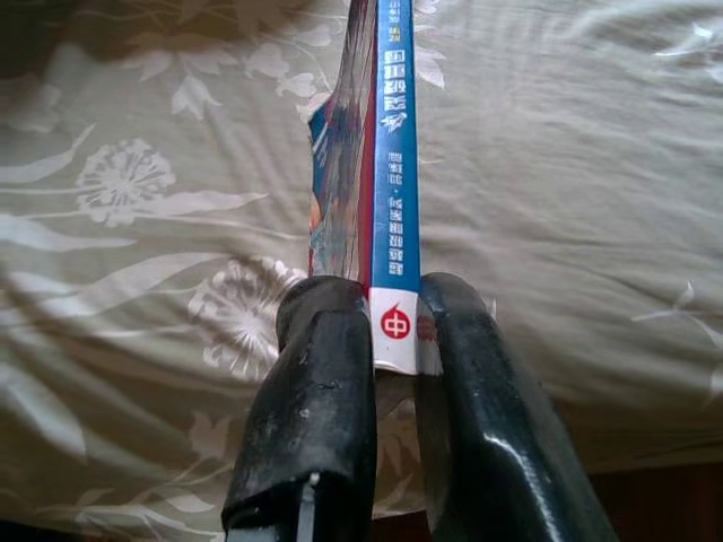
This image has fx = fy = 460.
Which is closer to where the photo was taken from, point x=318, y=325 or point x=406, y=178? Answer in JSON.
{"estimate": "point x=318, y=325"}

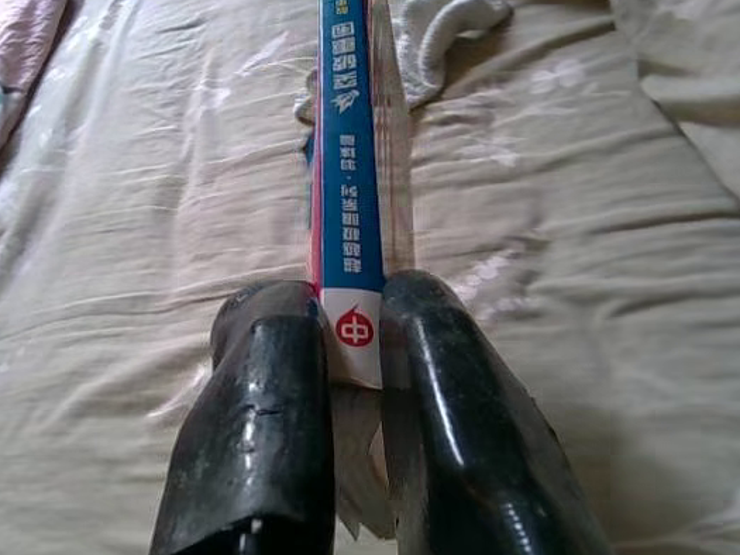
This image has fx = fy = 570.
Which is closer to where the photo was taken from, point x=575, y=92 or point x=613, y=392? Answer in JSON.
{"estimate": "point x=613, y=392"}

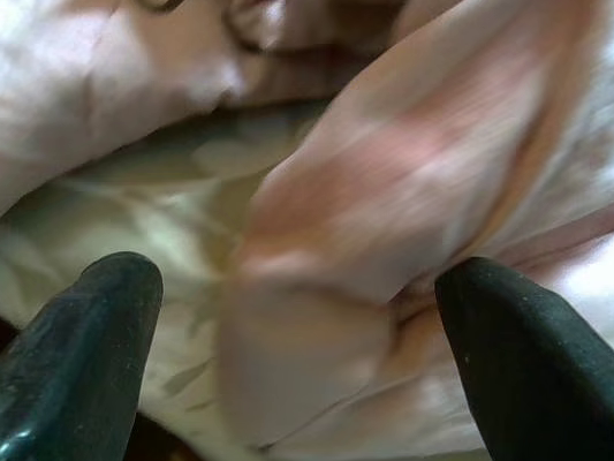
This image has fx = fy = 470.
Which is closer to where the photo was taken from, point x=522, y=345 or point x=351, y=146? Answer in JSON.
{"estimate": "point x=522, y=345"}

